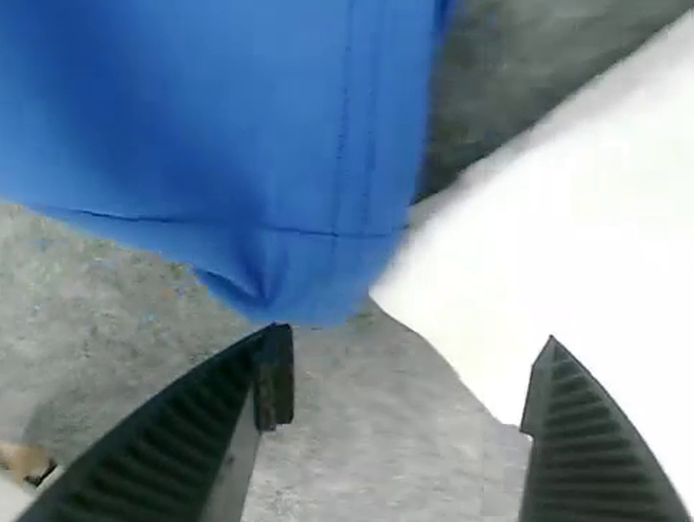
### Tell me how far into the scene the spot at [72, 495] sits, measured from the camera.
Roughly 8.4 cm from the viewpoint.

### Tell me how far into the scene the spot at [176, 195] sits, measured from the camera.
Roughly 18.7 cm from the viewpoint.

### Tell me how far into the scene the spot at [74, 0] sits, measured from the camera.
Roughly 16.5 cm from the viewpoint.

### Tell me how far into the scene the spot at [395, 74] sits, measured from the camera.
Roughly 16.7 cm from the viewpoint.

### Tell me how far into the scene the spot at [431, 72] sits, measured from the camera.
Roughly 16.8 cm from the viewpoint.

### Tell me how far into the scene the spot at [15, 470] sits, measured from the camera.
Roughly 26.1 cm from the viewpoint.

